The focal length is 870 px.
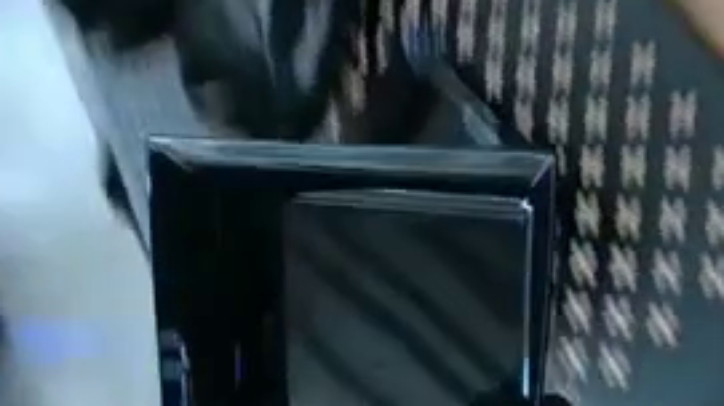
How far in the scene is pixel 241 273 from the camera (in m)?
0.137

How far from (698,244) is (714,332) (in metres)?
0.019

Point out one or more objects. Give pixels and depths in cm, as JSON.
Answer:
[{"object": "square plate", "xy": [356, 348], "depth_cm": 12.7}]

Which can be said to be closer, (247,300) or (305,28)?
(247,300)

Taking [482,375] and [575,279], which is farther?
[575,279]

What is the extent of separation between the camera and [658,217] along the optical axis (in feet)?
0.603

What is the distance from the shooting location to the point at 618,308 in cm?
18.9

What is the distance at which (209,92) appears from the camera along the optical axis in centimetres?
28.8

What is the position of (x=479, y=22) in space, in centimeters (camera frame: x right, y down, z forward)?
(3.1, -4.7, 23.1)

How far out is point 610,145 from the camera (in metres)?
0.195

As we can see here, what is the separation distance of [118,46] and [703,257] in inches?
9.37

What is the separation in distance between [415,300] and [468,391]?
15mm

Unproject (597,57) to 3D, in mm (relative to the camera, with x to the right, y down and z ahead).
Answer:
(55, -34, 201)

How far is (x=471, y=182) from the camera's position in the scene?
0.357 feet

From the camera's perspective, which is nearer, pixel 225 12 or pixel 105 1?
pixel 225 12

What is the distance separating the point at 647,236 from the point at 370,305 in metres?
0.087

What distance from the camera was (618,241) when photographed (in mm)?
191

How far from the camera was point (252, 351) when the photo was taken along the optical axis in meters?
0.138
